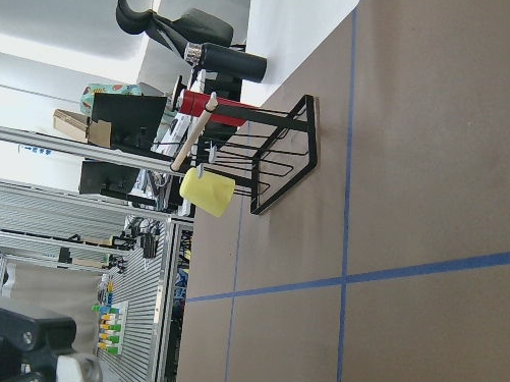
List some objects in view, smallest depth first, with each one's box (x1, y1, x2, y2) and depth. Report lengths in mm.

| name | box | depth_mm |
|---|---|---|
| wooden rolling pin | [170, 92, 218, 171] | 774 |
| yellow cup | [180, 168, 235, 217] | 833 |
| black wire dish rack | [173, 84, 318, 215] | 921 |
| red bottle | [177, 90, 257, 126] | 1254 |
| black cylindrical bottle | [185, 43, 267, 83] | 1289 |

